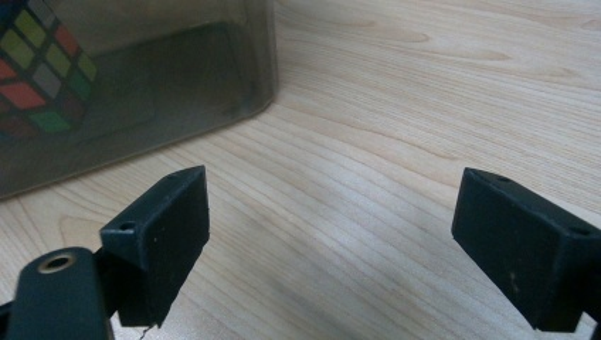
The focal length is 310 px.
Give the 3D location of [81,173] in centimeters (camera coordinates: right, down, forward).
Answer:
(-11.9, 0.2, 16.6)

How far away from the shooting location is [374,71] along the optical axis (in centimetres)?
19.5

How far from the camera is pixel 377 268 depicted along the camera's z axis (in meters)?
0.12

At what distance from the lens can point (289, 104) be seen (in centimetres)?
18.4

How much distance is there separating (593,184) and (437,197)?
68 millimetres

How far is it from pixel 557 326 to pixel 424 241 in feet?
0.21

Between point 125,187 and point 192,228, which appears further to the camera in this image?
point 125,187

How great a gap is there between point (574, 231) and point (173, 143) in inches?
6.76

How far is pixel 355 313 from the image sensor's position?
11.4cm

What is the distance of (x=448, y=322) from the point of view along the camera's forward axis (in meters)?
0.11

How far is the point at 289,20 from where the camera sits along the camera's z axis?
0.791 ft

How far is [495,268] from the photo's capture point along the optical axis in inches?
3.08

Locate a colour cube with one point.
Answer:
(38, 71)

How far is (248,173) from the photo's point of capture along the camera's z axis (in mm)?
157

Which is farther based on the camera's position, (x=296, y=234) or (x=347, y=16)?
(x=347, y=16)

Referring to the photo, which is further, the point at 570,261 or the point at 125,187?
the point at 125,187

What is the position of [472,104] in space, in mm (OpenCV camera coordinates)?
(96, -37, 171)

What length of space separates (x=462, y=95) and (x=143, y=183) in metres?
0.18
